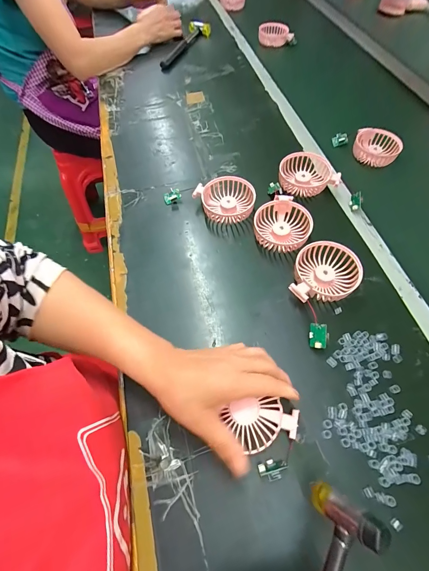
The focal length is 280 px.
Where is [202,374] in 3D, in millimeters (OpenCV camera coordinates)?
(-12, 88, 279)

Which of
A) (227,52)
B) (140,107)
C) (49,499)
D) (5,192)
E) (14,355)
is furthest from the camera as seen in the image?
(5,192)

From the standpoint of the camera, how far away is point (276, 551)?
281 millimetres

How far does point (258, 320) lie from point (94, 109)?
805 mm

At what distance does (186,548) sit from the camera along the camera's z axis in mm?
283

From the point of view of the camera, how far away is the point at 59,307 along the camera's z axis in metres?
0.29

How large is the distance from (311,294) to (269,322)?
67 mm

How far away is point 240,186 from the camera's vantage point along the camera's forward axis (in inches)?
19.42

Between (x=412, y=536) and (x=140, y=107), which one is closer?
(x=412, y=536)

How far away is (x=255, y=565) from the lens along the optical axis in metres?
0.28

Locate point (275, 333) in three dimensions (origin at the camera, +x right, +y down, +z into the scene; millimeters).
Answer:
(83, 66, 386)

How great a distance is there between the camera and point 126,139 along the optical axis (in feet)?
1.97

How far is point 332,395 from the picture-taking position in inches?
13.48

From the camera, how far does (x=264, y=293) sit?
1.369 ft

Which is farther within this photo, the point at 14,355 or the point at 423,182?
the point at 423,182

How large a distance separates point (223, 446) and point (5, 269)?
0.879 feet

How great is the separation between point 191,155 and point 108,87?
336mm

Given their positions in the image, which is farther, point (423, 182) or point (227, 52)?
point (227, 52)

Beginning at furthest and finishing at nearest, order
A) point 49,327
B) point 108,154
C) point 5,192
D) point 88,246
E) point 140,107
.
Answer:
point 5,192 → point 88,246 → point 140,107 → point 108,154 → point 49,327

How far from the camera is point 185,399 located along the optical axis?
27.2cm

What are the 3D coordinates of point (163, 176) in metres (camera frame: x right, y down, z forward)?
(-0.098, -0.208, 0.540)

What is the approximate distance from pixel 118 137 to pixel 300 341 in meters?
0.55

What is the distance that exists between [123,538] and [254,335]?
0.813 ft
